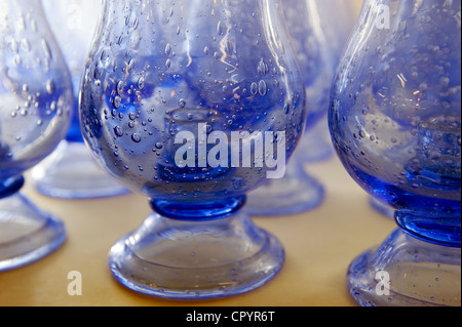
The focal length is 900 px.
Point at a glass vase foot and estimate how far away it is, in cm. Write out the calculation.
Pixel: (195, 257)
Edges: (109, 261), (283, 255)
Apparent size = sqrt((283 - 109)^2 + (261 - 255)^2) = 174 px
Real size: about 7.0 cm
Distance = focal length * real size / apparent size = 900 * 7.0 / 174 = 36.2 cm
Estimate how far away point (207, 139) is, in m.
0.33
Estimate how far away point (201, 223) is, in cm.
37.0
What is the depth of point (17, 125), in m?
0.37
